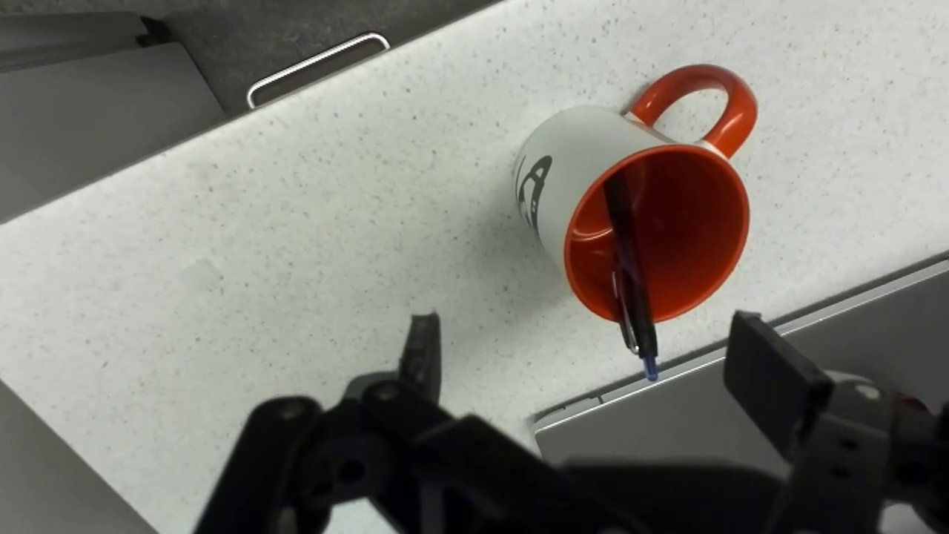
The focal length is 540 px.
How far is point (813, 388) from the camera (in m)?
0.123
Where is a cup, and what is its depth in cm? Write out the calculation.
Pixel: (571, 171)
Edge pixels: (622, 115), (692, 307)
Apparent span = √((692 - 622)² + (307 - 115)²) = 204 px
True span ≈ 9.7 cm
Distance = focal length · true span / apparent span = 540 · 9.7 / 204 = 25.7 cm
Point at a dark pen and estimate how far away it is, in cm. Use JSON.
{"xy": [636, 304], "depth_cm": 24.2}
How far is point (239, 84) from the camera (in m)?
1.163
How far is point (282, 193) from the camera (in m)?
0.298
